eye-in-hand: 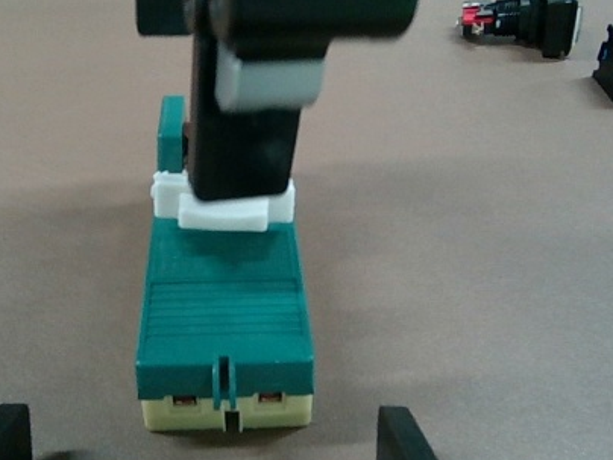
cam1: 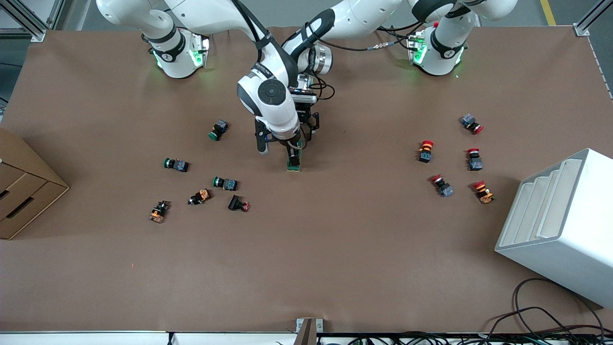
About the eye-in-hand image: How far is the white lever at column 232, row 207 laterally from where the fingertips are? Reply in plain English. 8 millimetres to the right to line up with the white lever at column 232, row 207.
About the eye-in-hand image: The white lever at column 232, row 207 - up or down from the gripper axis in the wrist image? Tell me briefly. Up, as the camera sees it.
